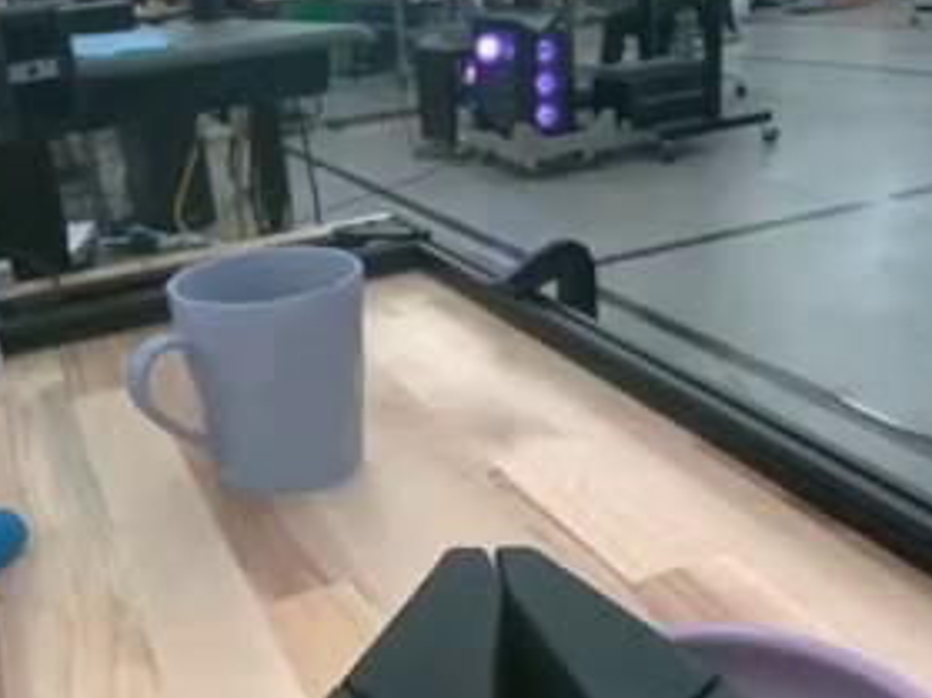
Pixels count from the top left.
the grey-blue mug physical width: 10.4 cm
the grey-blue mug range from camera: 46.5 cm
